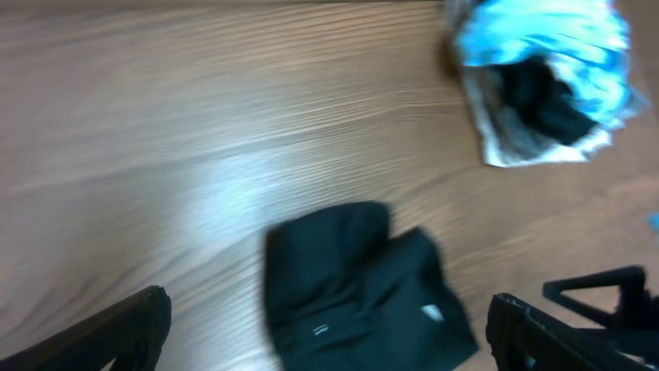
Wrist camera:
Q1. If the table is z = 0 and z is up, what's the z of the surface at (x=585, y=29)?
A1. 0.146 m.

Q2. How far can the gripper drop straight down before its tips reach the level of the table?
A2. 0.278 m.

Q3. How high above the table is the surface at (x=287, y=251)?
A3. 0.030 m.

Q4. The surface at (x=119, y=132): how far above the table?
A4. 0.000 m.

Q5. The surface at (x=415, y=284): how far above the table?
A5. 0.056 m.

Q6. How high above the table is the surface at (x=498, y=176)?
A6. 0.000 m.

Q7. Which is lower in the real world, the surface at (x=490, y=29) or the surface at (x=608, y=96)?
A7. The surface at (x=490, y=29).

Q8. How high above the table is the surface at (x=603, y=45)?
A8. 0.153 m.

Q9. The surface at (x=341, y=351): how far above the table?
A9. 0.050 m.

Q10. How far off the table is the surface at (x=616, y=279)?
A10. 0.188 m.

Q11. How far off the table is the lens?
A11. 0.370 m.

